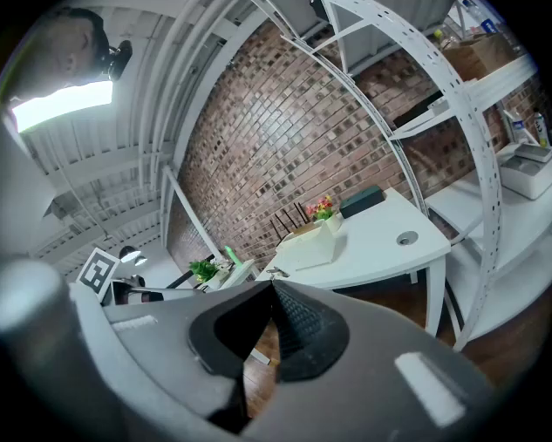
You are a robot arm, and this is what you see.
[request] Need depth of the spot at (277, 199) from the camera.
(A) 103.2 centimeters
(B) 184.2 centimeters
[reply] (A)
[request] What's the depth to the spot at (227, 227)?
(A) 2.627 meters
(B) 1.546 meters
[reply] (B)
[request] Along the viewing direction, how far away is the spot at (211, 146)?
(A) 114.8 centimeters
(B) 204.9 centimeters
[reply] (A)
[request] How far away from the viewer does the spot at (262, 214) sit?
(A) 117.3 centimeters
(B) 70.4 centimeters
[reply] (A)
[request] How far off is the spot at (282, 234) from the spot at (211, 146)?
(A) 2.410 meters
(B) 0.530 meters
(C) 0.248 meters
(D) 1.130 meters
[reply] (D)
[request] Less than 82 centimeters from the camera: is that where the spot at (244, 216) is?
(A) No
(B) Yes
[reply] (A)
